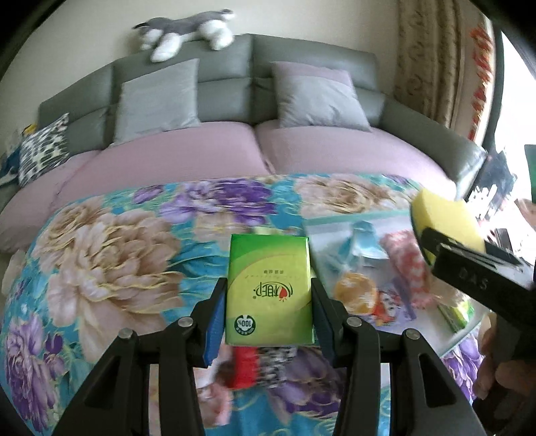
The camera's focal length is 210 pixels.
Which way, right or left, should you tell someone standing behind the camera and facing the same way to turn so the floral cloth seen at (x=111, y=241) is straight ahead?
left
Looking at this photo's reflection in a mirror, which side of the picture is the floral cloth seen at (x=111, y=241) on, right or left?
right
